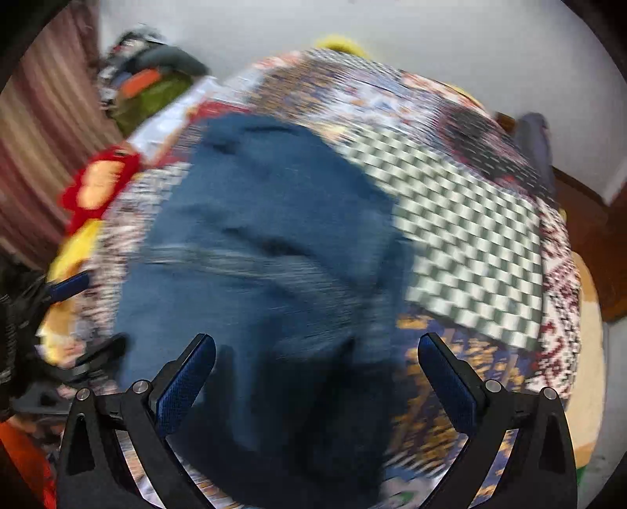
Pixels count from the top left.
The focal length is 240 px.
<question>I'd like the distance from the camera to point 403,75.</question>
<answer>approx. 42.3 cm</answer>
<question>Tell me the distance between the camera and point 495,156.</question>
<answer>approx. 26.3 cm</answer>
<question>Find the distance between point 388,98 and the camera.</question>
<answer>approx. 37.7 cm</answer>
<question>ok so point 160,195 and point 484,375, which one is further away from the camera in this shot</question>
<answer>point 160,195</answer>
<question>please estimate depth for point 448,168</question>
<answer>approx. 25.0 cm</answer>
<question>How distant is point 509,290 from point 484,375?</question>
<answer>approx. 8.8 cm</answer>
<question>How far is point 403,75 away from point 388,98?</question>
<answer>approx. 15.8 cm</answer>
